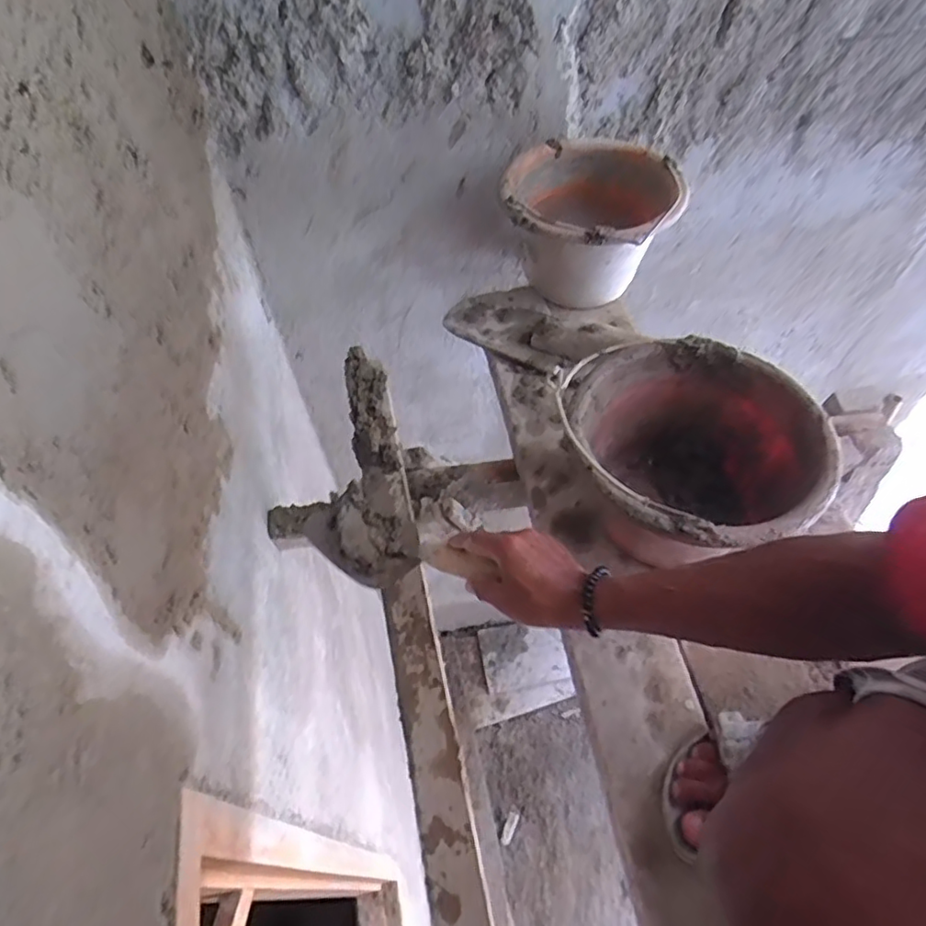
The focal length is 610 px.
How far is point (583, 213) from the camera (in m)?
0.836
